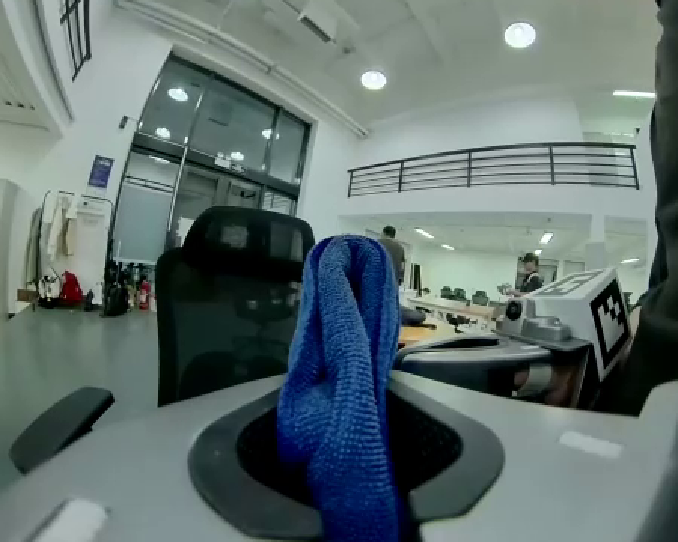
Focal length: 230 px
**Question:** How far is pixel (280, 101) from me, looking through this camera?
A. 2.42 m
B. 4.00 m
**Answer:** B

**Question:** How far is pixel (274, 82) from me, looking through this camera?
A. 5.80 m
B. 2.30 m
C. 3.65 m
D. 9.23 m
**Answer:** C

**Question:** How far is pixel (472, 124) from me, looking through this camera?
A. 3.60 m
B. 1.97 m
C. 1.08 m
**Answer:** A

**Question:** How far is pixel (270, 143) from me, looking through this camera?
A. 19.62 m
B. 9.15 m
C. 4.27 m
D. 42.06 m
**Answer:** C

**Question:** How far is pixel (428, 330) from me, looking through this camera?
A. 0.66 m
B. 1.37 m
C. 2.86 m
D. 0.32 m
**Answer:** B

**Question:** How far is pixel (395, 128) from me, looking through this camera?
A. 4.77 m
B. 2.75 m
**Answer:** A

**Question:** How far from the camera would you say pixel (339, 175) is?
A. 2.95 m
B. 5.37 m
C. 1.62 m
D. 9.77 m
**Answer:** B

